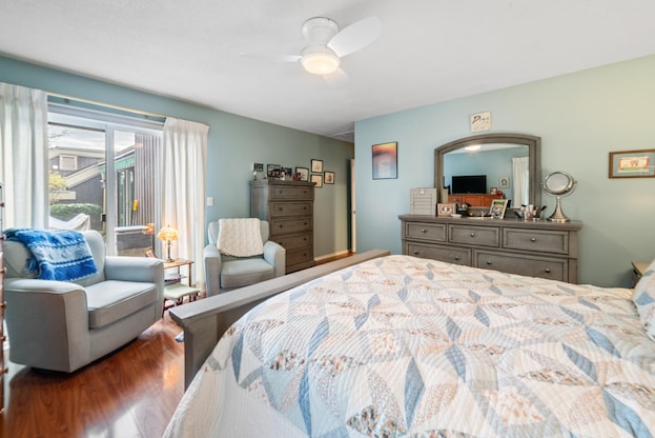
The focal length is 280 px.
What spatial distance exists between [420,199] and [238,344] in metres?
2.94

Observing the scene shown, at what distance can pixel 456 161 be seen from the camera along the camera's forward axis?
3.42m

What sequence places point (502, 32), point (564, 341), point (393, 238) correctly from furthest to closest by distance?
point (393, 238)
point (502, 32)
point (564, 341)

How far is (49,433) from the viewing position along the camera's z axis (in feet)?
4.65

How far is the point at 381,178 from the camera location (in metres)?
4.08

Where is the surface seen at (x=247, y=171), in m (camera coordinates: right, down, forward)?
(-1.19, -0.71, 4.19)

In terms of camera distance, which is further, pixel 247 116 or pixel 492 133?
pixel 247 116

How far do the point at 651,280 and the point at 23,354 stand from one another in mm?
3417

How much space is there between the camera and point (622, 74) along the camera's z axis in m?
2.46

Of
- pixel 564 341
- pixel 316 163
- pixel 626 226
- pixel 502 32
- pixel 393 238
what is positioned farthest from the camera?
pixel 316 163

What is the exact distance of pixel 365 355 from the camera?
84 cm

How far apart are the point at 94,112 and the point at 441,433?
3.75 m

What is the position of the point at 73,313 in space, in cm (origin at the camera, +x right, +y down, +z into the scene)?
(-163, 60, 181)

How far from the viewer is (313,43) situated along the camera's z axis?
1.92 meters

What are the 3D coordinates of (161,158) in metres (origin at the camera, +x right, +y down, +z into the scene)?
(-1.98, -0.72, 3.36)

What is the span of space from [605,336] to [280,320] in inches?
41.9

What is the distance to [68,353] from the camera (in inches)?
71.1

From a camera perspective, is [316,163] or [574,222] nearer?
[574,222]

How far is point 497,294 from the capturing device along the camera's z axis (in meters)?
1.29

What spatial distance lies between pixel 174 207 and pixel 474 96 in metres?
3.76

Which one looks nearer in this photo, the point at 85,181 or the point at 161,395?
the point at 161,395

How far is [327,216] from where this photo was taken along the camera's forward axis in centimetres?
546

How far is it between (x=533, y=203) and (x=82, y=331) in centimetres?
397
